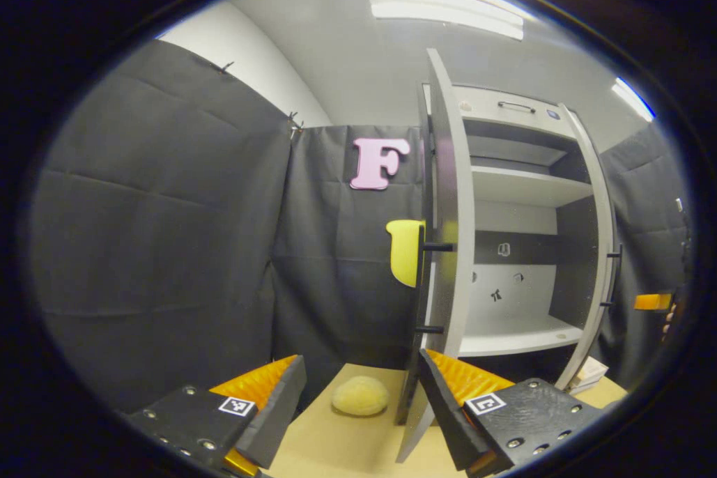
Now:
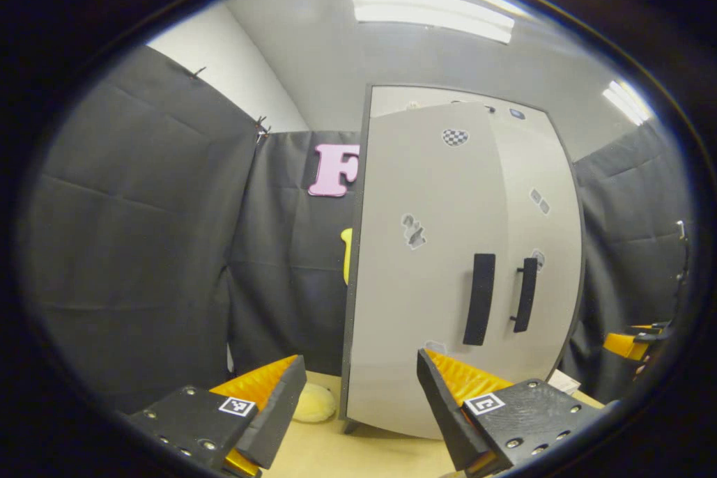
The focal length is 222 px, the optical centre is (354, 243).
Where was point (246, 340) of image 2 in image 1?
[291, 336]
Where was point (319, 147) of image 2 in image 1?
[357, 141]
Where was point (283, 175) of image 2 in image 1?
[324, 169]
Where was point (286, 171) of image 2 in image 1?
[325, 165]
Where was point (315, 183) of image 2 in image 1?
[357, 177]
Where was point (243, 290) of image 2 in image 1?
[288, 285]
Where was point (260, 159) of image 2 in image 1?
[298, 153]
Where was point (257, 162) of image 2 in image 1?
[295, 157]
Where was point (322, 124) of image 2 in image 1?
[350, 119]
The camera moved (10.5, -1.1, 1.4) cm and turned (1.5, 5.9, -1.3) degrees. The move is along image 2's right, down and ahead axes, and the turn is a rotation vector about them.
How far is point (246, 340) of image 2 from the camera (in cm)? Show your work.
Match in image 1: (291, 336)
Lens distortion: too large to triangulate
Depth ≈ 87.7 cm
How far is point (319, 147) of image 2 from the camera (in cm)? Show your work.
Match in image 1: (357, 141)
Lens distortion: too large to triangulate
Depth ≈ 110.5 cm
